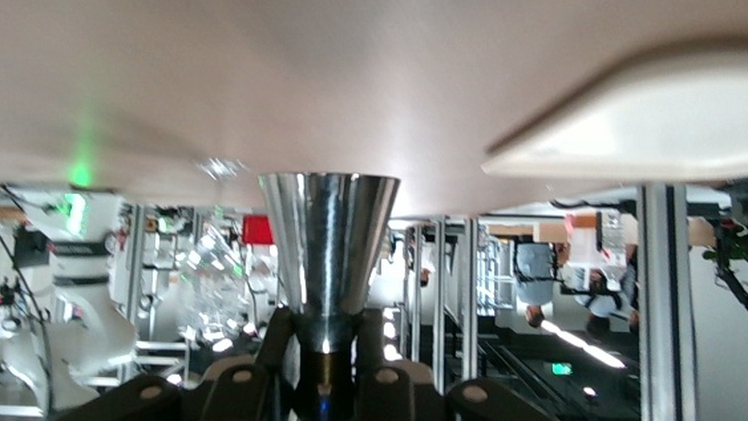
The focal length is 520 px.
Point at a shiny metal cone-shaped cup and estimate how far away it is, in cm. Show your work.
Position in the image: (330, 217)
Edge pixels: (330, 174), (330, 352)
Apparent size = 352 - 174 = 178 px
Actual size: about 4.9 cm
Depth = focal length * actual size / apparent size = 520 * 4.9 / 178 = 14.3 cm
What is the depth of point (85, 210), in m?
1.105
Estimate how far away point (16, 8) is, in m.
0.181
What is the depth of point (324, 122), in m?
0.356
